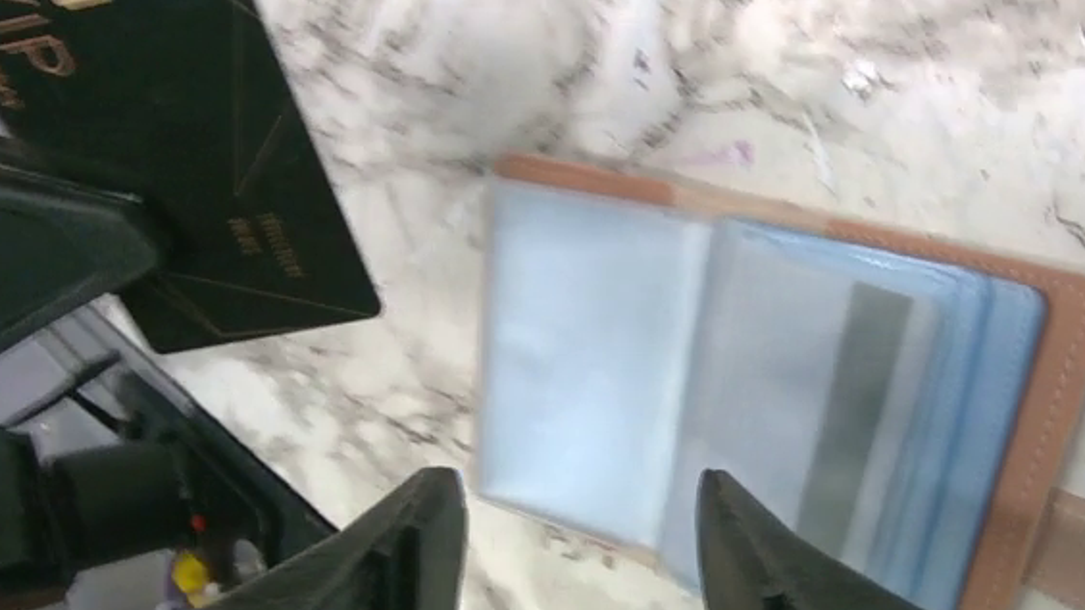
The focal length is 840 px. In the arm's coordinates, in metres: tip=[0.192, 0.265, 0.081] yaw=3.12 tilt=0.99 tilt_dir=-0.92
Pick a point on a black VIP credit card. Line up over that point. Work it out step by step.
Black VIP credit card: at (89, 6)
Going straight down, the gripper lands at: (785, 426)
Offset right in the picture: about -0.059 m
Offset up in the picture: about 0.083 m
Picture right, in the arm's axes = (cos(yaw), sin(yaw)) = (cos(3.12), sin(3.12)) = (-1.000, 0.022)
Picture up, in the arm's axes = (-sin(yaw), cos(yaw)) = (-0.022, -1.000)
Move = offset right * picture right + offset up * picture up = -0.059 * (-1.000, 0.022) + 0.083 * (-0.022, -1.000) = (0.057, -0.084) m
New position = tip + move = (0.192, 0.265) + (0.057, -0.084) = (0.249, 0.181) m
Distance to move = sqrt(0.057^2 + (-0.084)^2) = 0.102 m
Lined up before the move (within 0.02 m)? 0.102 >= 0.02, so no
